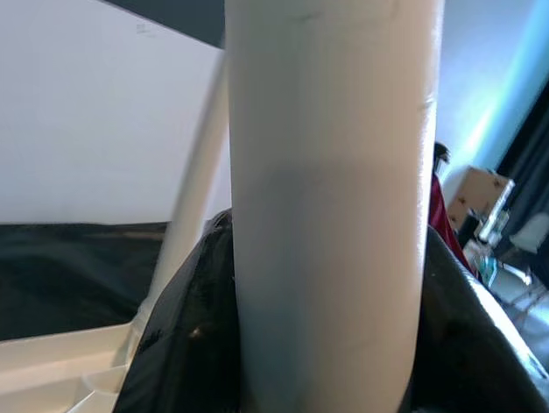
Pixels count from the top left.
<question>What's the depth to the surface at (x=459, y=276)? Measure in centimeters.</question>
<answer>The camera is 6.1 centimeters from the surface at (x=459, y=276).</answer>
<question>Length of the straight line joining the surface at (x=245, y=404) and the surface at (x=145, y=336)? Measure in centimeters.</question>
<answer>2.2 centimeters or so.</answer>
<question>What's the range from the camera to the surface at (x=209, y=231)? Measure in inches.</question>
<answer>Its depth is about 3.2 inches.</answer>
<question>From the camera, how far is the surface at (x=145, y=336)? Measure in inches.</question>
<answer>The depth is 2.3 inches.</answer>
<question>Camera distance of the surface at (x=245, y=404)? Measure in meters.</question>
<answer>0.063 meters or so.</answer>
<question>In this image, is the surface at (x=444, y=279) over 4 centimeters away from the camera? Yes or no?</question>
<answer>Yes.</answer>
